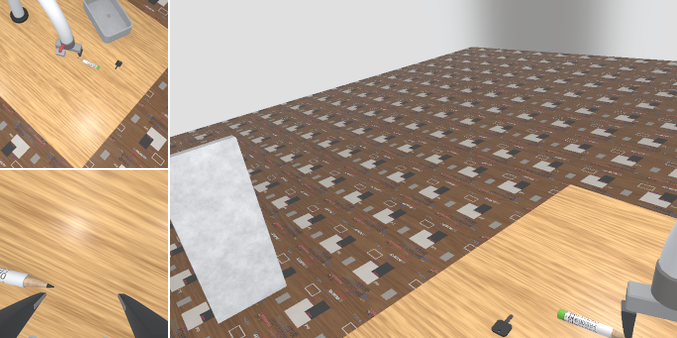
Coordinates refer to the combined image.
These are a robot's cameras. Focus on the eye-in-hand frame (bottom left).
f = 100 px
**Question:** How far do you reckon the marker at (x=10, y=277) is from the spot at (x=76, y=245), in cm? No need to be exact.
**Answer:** ~8 cm

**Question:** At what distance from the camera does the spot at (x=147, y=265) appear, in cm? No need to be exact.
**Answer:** ~12 cm

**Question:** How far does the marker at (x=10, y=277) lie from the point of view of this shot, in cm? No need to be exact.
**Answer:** ~12 cm

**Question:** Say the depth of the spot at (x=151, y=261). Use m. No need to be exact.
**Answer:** ~0.11 m

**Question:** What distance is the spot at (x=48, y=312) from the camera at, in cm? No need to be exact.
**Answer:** ~14 cm

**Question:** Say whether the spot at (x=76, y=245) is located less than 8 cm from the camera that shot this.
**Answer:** No

